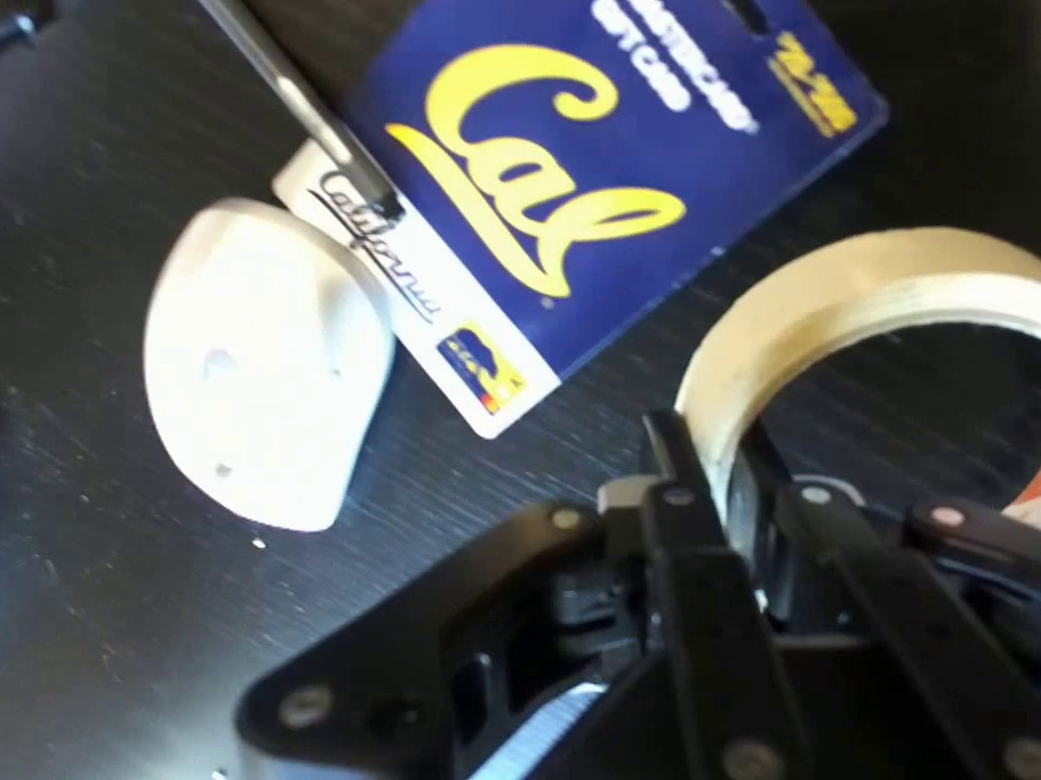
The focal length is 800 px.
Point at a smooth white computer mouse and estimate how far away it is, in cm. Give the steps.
Pixel: (267, 334)
Edge pixels: (146, 322), (376, 403)
Size in pixels = sqrt((376 - 146)**2 + (403 - 322)**2) = 244 px
True size ~ 6.5 cm
Distance = focal length * true size / size in pixels = 800 * 6.5 / 244 = 21.3 cm
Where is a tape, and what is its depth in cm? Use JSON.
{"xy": [884, 283], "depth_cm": 14.1}
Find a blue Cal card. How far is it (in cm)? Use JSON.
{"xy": [594, 131], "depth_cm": 19.7}
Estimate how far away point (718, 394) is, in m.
0.155
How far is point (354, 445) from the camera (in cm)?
23.0
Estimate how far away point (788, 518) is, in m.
0.127
